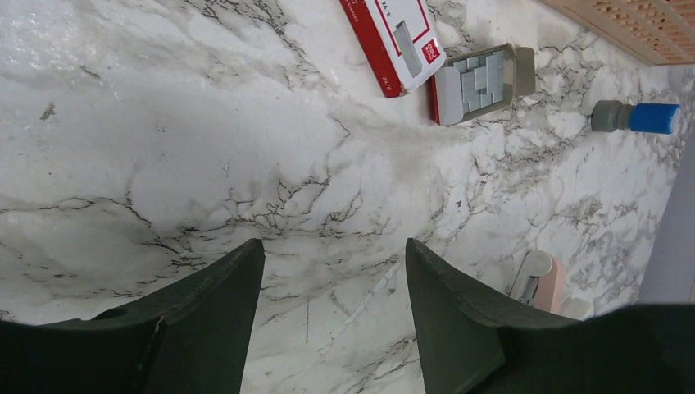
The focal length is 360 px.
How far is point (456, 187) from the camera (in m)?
0.262
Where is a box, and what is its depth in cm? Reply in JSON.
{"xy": [392, 22], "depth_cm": 17.6}
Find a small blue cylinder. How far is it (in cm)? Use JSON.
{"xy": [655, 116], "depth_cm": 32.5}
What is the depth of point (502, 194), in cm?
30.2
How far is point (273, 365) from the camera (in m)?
0.205
